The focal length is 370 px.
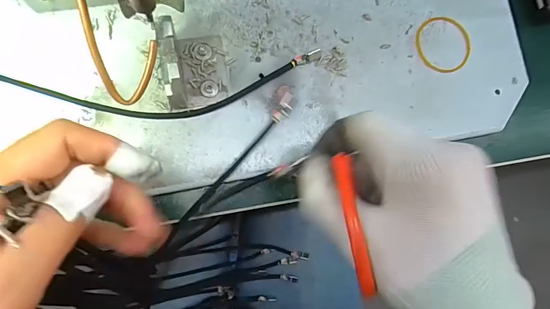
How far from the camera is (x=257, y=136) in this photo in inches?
10.30

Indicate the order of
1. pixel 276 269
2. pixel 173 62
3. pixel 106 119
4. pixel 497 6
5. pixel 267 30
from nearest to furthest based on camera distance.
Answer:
pixel 173 62 → pixel 106 119 → pixel 267 30 → pixel 497 6 → pixel 276 269

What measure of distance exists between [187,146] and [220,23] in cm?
9.5

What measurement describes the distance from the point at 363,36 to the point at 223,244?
313mm

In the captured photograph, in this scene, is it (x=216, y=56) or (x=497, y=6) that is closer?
(x=216, y=56)

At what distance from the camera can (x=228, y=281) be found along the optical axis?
0.482 m

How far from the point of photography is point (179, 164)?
25.3 cm

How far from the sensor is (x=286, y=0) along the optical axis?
0.280 meters

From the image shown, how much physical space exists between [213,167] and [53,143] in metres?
0.111

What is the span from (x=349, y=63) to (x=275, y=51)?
0.057 metres

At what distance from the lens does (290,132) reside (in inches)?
10.47

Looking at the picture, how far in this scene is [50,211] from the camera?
14.9cm

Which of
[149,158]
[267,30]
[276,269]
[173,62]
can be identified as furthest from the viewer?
[276,269]

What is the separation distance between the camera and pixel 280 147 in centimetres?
26.4

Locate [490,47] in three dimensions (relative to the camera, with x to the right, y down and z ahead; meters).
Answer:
(0.176, -0.088, 0.300)

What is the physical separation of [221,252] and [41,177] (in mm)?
341

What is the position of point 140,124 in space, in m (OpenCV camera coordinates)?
(-0.093, -0.021, 0.252)

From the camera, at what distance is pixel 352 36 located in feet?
0.933

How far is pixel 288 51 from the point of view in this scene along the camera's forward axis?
27.6 cm

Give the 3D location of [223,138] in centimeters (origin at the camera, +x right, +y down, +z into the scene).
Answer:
(-3.7, -1.1, 25.9)

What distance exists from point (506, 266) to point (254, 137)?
16.6cm

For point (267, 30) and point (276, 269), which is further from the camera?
point (276, 269)

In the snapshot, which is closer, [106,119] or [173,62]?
[173,62]
